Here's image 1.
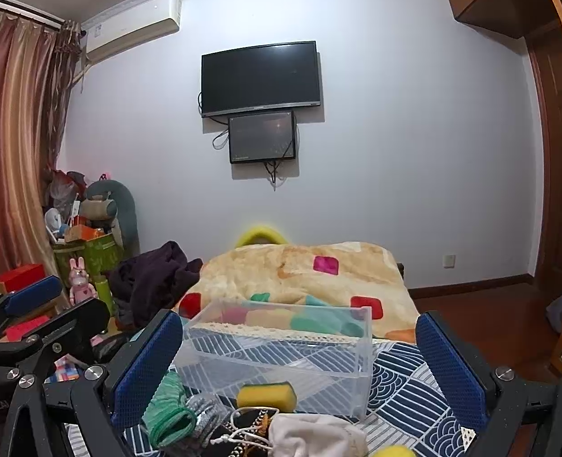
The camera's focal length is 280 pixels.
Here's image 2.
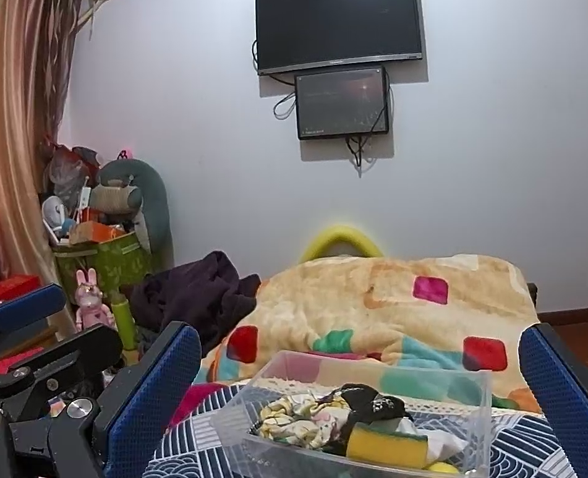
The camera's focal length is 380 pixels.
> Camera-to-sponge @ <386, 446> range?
0.27 m
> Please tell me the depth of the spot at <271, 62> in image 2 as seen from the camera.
1.56 m
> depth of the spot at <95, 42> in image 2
1.88 m
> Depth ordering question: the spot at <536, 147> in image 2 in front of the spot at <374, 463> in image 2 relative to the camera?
no
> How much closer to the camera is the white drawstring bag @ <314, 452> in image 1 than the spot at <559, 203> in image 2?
1.23 m
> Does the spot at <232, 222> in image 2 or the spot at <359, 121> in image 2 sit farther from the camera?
the spot at <232, 222> in image 2
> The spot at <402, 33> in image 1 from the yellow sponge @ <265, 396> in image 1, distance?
2.01 m
